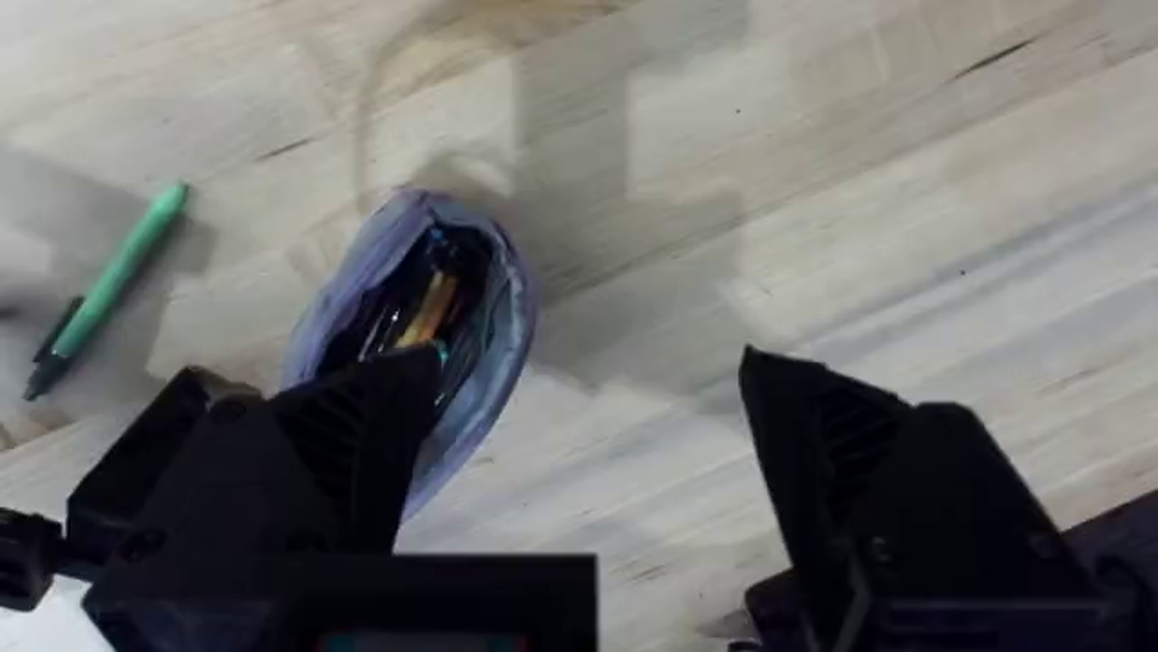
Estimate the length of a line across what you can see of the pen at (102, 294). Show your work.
Actual size ≈ 14.6 cm
Opposite edges: (23, 394), (189, 186)
Apparent size = sqrt((189 - 23)^2 + (394 - 186)^2) = 266 px
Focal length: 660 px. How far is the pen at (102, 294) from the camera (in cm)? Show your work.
Distance = focal length * actual size / apparent size = 660 * 14.6 / 266 = 36.2 cm
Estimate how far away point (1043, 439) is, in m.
0.46
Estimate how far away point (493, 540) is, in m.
0.43
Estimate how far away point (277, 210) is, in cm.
35.7
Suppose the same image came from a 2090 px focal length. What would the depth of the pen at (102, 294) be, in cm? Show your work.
Distance = focal length * actual size / apparent size = 2090 * 14.6 / 266 = 114.7 cm
